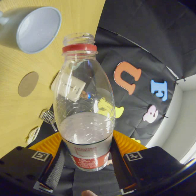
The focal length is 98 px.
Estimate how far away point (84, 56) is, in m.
0.086
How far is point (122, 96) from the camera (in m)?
0.927
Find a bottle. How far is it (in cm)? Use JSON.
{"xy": [84, 106], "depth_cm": 8.4}
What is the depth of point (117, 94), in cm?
91.4
